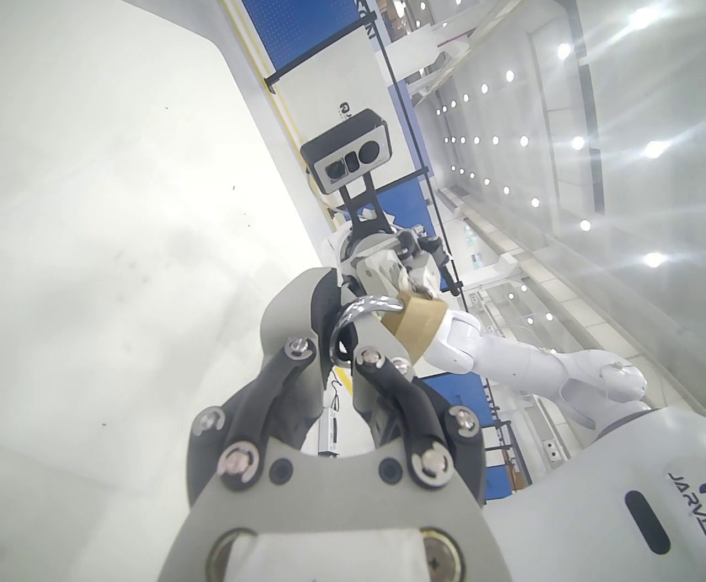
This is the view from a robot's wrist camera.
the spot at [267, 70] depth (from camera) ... 2.46 metres
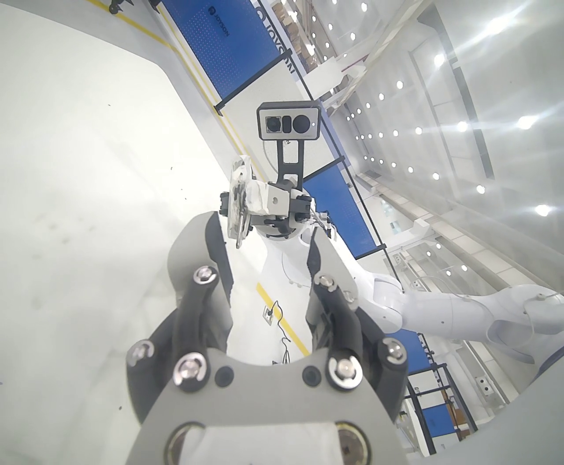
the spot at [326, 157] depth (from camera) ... 2.84 metres
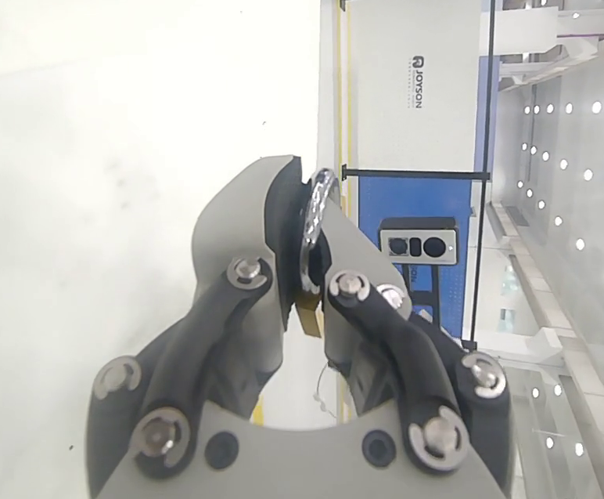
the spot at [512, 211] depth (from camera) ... 6.82 metres
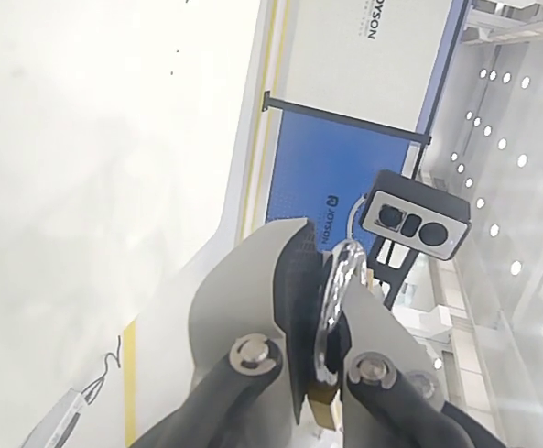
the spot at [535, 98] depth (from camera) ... 6.05 metres
